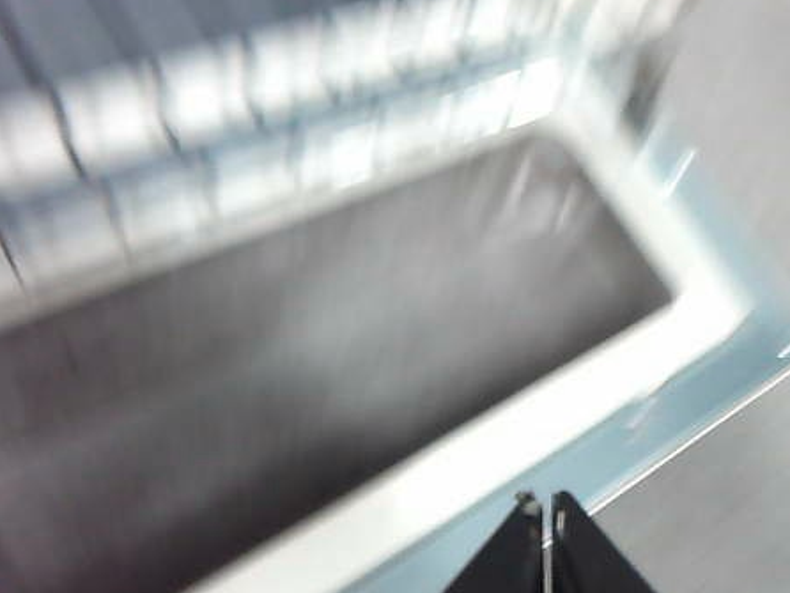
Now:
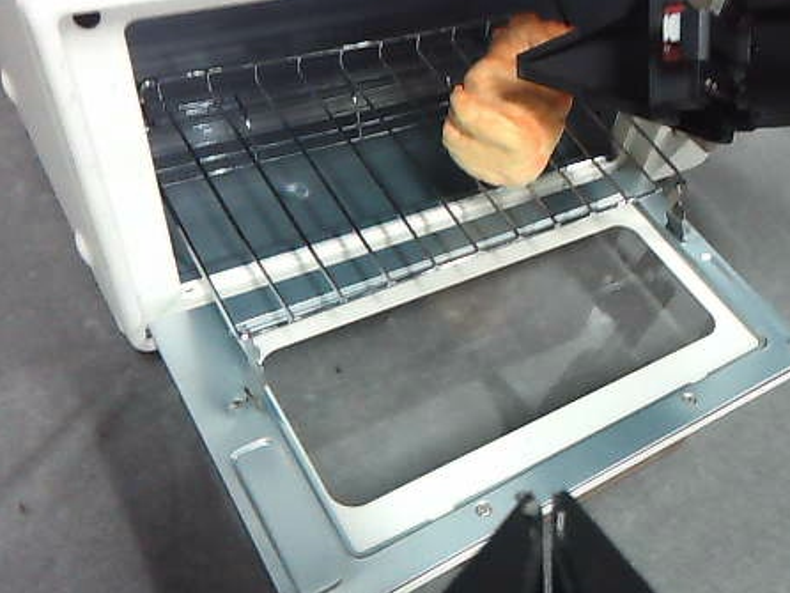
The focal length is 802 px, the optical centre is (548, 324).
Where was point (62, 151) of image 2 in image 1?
out of view
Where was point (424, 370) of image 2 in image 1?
[226, 361]
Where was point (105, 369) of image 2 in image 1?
out of view
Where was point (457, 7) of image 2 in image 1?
out of view
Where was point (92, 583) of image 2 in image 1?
out of view
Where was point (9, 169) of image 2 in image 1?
out of view
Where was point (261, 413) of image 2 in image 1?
out of view
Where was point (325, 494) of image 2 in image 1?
out of view
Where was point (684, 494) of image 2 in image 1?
hidden
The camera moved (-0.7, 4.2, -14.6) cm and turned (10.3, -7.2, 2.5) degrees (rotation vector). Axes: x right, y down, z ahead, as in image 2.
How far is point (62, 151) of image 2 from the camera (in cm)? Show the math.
Match in image 1: out of view, so can't triangulate
Depth: about 29.3 cm
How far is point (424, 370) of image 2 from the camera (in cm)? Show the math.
Match in image 1: (226, 361)
Lens distortion: small
Without the rotation = (226, 361) rotated by (-10.3, 7.2, -2.5) degrees = (337, 516)
Disparity in y = 516 - 370 = 146 px
Pixels from centre = 516 - 324 = 192 px
Depth = (focal length * move down - pixels from centre * move ahead) / disparity = (802 * 4.2 - 192 * (-14.6)) / 146 = (3368.4 - (-2803.2)) / 146 = 6171.6 / 146 = 42.3 cm
